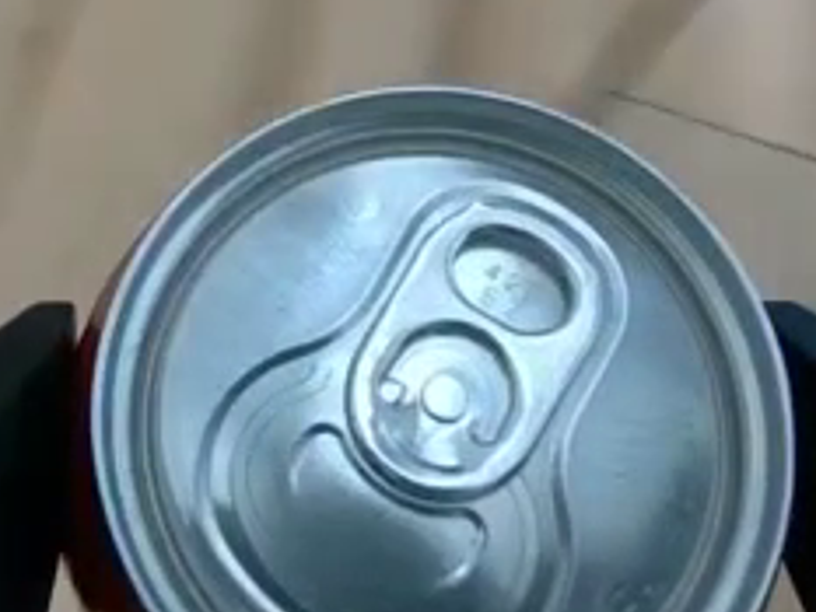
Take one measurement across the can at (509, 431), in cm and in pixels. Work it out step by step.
Actual size ~ 5.5 cm
Edge pixels: (87, 427), (791, 435)
Apparent size = sqrt((791 - 87)**2 + (435 - 427)**2) = 704 px
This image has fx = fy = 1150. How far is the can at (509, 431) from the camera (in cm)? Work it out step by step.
Distance from the camera = focal length * actual size / apparent size = 1150 * 5.5 / 704 = 9.0 cm
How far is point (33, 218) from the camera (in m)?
0.369
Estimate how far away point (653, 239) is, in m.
0.096
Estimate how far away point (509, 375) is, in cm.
9.1
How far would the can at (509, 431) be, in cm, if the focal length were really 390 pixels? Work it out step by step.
Distance from the camera = focal length * actual size / apparent size = 390 * 5.5 / 704 = 3.0 cm
